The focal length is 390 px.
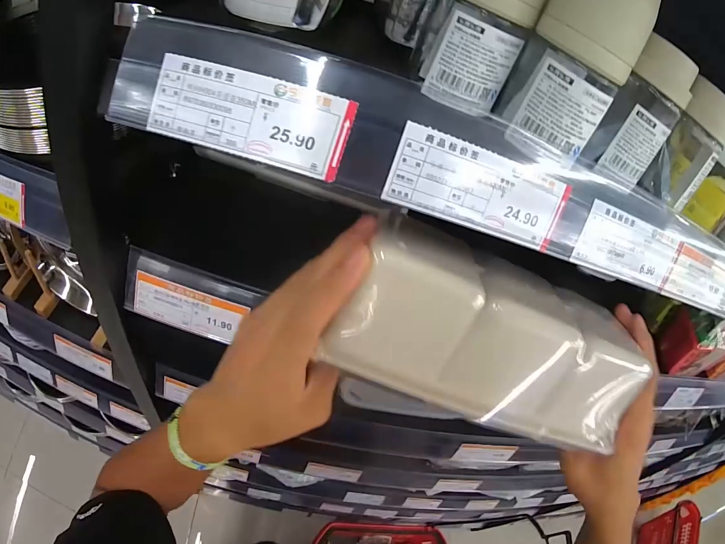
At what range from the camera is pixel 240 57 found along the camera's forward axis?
149 mm

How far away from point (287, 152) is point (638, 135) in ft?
0.622

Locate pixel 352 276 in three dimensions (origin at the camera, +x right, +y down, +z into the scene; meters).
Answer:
(-0.005, 0.002, 0.192)

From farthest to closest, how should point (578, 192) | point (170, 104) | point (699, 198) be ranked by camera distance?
point (699, 198) → point (578, 192) → point (170, 104)

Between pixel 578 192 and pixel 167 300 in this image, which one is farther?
pixel 167 300

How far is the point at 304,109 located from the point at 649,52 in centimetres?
18.5

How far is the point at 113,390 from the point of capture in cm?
51.3

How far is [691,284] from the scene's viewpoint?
21.6 cm

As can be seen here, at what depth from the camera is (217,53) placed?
0.483 feet

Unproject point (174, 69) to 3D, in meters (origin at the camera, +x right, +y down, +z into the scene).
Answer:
(-0.087, -0.090, 0.147)

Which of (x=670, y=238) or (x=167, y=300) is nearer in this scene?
(x=670, y=238)

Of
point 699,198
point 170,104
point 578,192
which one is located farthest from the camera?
point 699,198

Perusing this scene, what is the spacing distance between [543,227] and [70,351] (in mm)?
549

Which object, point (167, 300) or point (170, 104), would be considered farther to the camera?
point (167, 300)

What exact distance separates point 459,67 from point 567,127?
62mm

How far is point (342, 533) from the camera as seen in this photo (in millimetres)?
1064

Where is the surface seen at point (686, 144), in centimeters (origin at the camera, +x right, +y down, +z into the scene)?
(27.3, -9.4, 23.2)

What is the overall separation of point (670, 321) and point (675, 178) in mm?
285

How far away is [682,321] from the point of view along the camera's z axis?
363mm

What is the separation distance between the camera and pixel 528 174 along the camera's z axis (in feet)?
0.585

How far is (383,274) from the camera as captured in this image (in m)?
0.195

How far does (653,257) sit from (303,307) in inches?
8.62

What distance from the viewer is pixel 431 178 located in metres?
0.177
